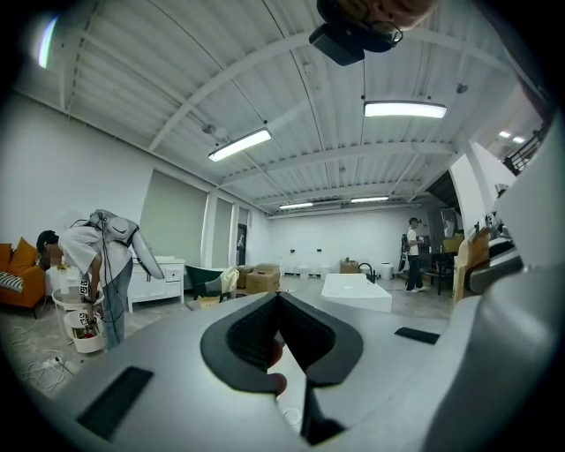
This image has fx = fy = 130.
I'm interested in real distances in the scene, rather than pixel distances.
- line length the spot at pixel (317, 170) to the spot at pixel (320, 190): 105 centimetres
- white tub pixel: (355, 292)
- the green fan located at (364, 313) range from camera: no green fan visible
